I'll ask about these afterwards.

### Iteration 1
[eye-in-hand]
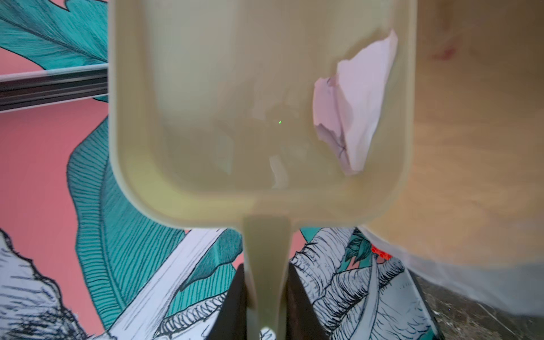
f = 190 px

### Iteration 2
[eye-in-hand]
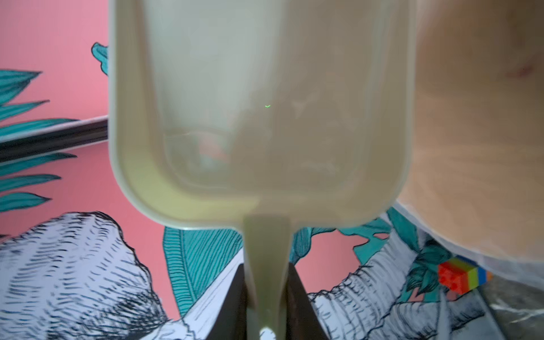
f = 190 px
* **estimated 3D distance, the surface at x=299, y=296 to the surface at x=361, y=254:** 39.5 cm
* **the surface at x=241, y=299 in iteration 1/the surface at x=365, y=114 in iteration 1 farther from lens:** the surface at x=365, y=114 in iteration 1
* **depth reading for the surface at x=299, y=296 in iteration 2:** 7.1 cm
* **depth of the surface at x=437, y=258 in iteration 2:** 40.7 cm
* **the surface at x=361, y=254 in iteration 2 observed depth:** 39.6 cm
